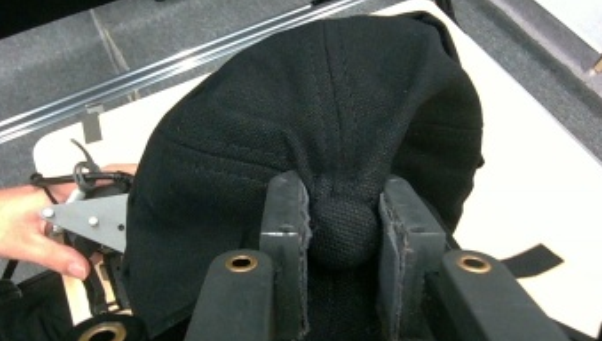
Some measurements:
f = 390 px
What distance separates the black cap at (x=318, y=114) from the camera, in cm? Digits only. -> 11
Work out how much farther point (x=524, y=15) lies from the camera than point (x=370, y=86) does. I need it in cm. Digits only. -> 136
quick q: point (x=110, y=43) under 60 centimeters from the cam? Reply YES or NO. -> NO.
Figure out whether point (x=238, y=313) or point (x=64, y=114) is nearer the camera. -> point (x=238, y=313)
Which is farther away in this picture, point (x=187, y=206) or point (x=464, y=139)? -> point (x=464, y=139)
